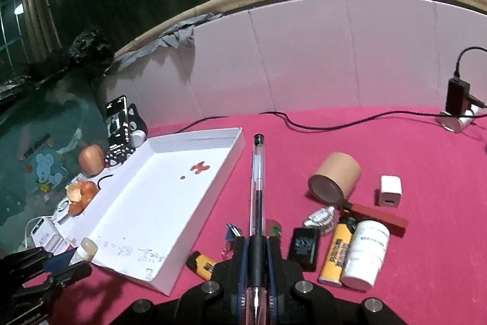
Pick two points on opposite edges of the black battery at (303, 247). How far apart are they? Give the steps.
Physical size ≈ 2.9 cm
Edge pixels: (289, 246), (318, 250)
Size in pixels = √((318 - 289)² + (250 - 246)²) = 29 px
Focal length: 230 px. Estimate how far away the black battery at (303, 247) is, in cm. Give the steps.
Depth = focal length × physical size / size in pixels = 230 × 2.9 / 29 = 23.0 cm
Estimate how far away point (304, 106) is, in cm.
48.5
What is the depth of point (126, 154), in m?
0.50
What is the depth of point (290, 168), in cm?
34.8
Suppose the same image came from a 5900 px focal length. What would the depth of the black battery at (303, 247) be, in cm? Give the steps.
Depth = focal length × physical size / size in pixels = 5900 × 2.9 / 29 = 590.0 cm
